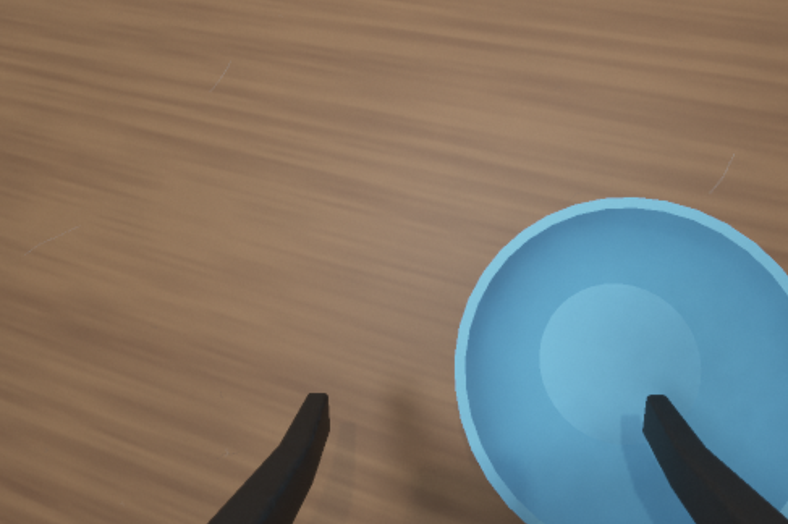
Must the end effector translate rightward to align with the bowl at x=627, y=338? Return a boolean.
true

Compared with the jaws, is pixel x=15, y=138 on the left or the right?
left

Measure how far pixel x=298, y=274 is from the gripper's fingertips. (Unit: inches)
about 3.7 in

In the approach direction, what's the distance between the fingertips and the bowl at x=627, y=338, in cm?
about 3.3 cm

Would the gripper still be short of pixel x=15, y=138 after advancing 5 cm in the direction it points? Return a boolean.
true

